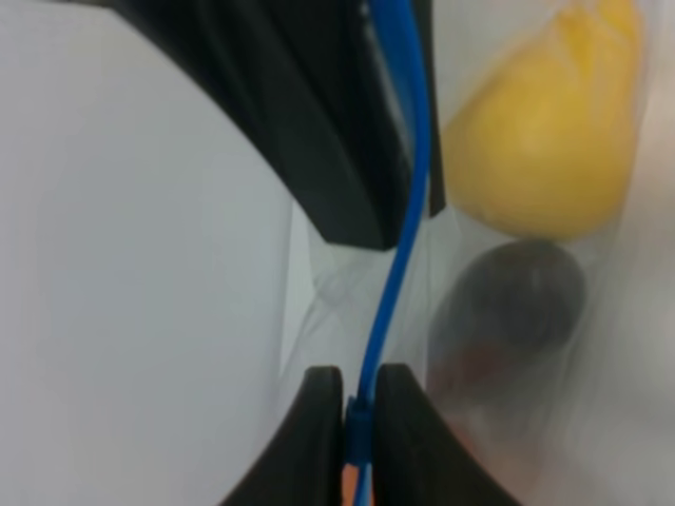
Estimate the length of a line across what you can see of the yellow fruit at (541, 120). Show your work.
Physical size ≈ 7.1 cm
Edges: (534, 236), (547, 24)
Size in pixels = sqrt((547 - 534)^2 + (236 - 24)^2) = 212 px
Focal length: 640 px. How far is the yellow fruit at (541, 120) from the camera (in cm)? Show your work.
Depth = focal length * physical size / size in pixels = 640 * 7.1 / 212 = 21.4 cm
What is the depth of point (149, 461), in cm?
48.4
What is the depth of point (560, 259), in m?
0.266
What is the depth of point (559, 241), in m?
0.237
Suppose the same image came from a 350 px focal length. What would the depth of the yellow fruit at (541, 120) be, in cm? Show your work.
Depth = focal length * physical size / size in pixels = 350 * 7.1 / 212 = 11.7 cm
